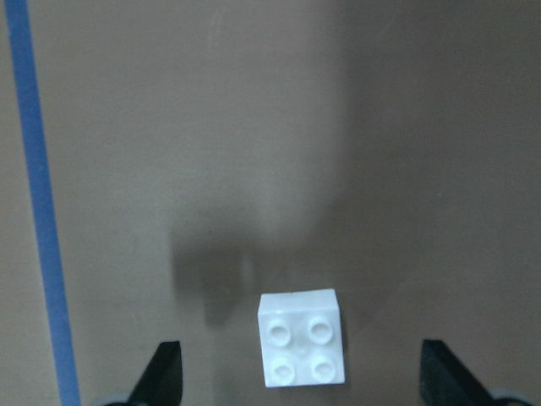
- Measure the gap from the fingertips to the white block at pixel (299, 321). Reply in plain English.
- From the fingertips, the distance to the white block at pixel (299, 321) comes to 0.010 m.
